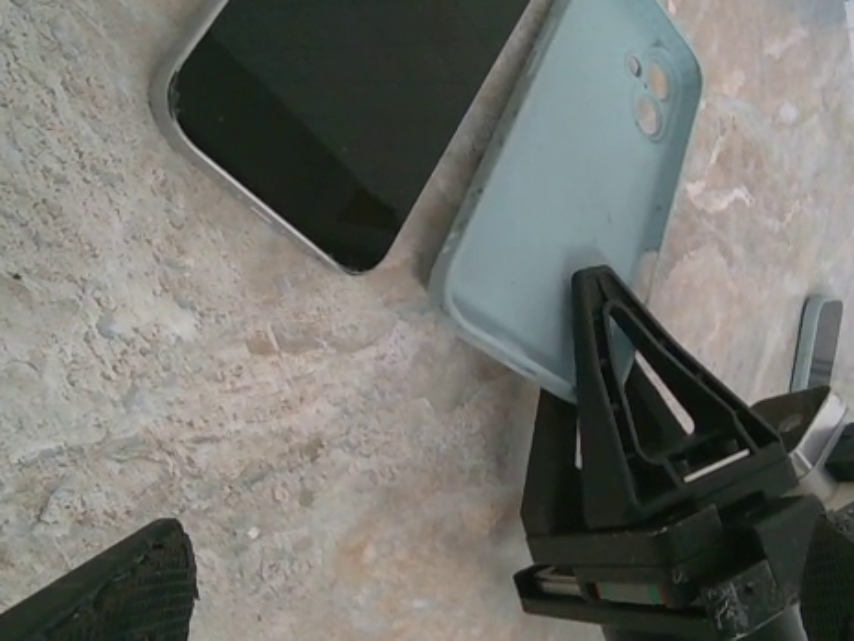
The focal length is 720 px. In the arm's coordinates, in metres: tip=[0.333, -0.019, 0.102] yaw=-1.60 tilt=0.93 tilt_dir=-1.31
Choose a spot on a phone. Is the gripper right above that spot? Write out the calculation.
Phone: pixel (325, 79)
Where the gripper would land: (143, 398)
Offset right in the picture ≈ 0.046 m
Offset up in the picture ≈ 0.066 m
Picture right, in the arm's axes = (cos(yaw), sin(yaw)) = (cos(-1.60), sin(-1.60)) = (-0.029, -1.000)
Picture up, in the arm's axes = (-sin(yaw), cos(yaw)) = (1.000, -0.029)
Move = offset right × picture right + offset up × picture up = 0.046 × (-0.029, -1.000) + 0.066 × (1.000, -0.029) = (0.065, -0.048) m
Target = tip + move = (0.333, -0.019) + (0.065, -0.048) = (0.398, -0.067) m
Length of the move = √(0.065² + (-0.048)²) = 0.081 m
Lined up (within 0.02 m)? 0.081 ≥ 0.02, so no
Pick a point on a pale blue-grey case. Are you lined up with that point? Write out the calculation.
Pale blue-grey case: pixel (573, 186)
Where the gripper would land: (143, 398)
Offset right in the picture ≈ 0.148 m
Offset up in the picture ≈ 0.035 m
Picture right, in the arm's axes = (cos(yaw), sin(yaw)) = (cos(-1.60), sin(-1.60)) = (-0.029, -1.000)
Picture up, in the arm's axes = (-sin(yaw), cos(yaw)) = (1.000, -0.029)
Move = offset right × picture right + offset up × picture up = 0.148 × (-0.029, -1.000) + 0.035 × (1.000, -0.029) = (0.031, -0.149) m
Target = tip + move = (0.333, -0.019) + (0.031, -0.149) = (0.364, -0.168) m
Length of the move = √(0.031² + (-0.149)²) = 0.152 m
Lined up (within 0.02 m)? 0.152 ≥ 0.02, so no
